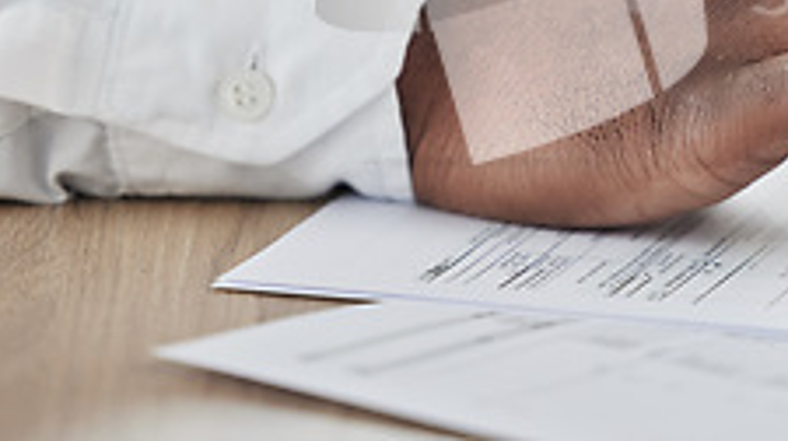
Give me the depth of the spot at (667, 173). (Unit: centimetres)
Somewhere near 71.3 centimetres.
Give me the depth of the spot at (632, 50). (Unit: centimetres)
Somewhere near 73.5 centimetres.
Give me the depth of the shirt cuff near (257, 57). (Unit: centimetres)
Somewhere near 74.9 centimetres.
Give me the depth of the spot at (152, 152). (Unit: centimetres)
Somewhere near 74.0 centimetres.
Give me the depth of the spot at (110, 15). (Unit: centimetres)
Somewhere near 74.4 centimetres.
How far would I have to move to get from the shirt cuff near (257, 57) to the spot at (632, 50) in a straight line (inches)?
I get 3.4 inches.
